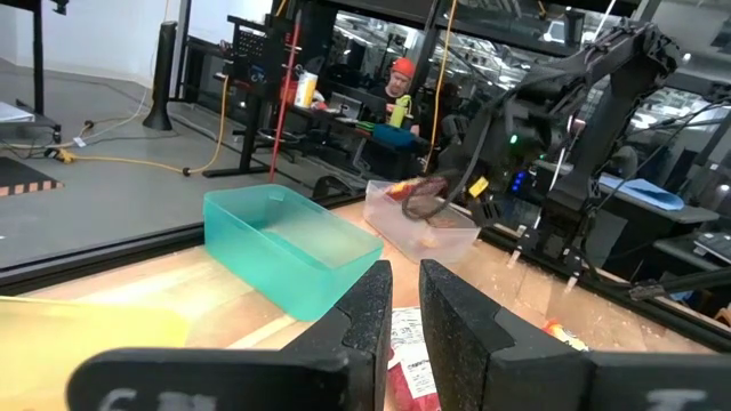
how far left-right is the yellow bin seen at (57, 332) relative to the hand 195 millimeters left
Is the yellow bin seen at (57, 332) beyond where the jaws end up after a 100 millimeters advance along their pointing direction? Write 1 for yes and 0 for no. 0
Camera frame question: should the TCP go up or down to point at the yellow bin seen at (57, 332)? down
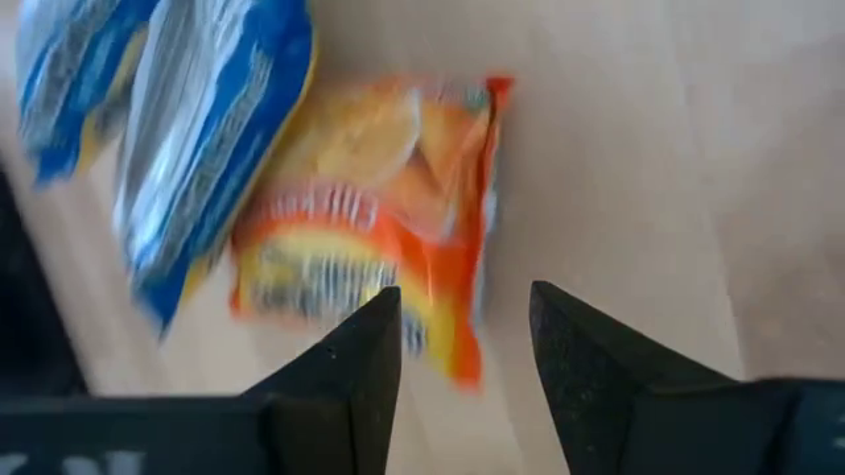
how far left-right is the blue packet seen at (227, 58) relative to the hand 76 millimeters left
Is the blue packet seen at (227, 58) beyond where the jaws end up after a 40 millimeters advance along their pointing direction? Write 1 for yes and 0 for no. 1
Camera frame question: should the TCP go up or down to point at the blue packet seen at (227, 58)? up
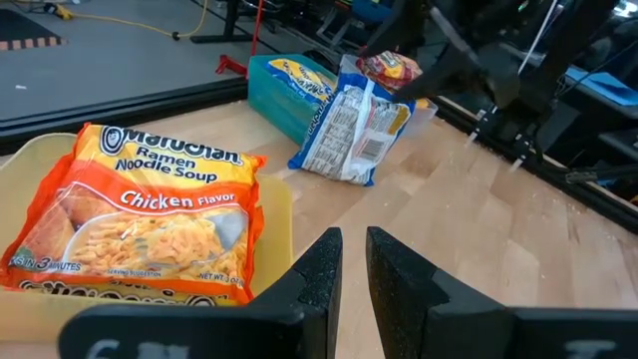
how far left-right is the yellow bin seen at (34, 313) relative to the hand 155 millimeters left
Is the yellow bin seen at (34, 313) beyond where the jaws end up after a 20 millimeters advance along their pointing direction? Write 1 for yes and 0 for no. 1
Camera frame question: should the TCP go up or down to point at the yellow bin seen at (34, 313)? down
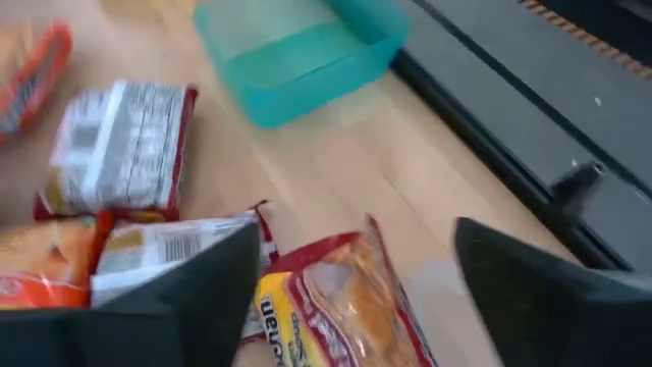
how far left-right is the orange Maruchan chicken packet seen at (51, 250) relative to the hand 205 millimeters left
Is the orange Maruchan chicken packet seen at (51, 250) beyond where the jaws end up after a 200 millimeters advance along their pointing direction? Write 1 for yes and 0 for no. 0
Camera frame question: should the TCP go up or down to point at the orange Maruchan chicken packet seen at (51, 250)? down
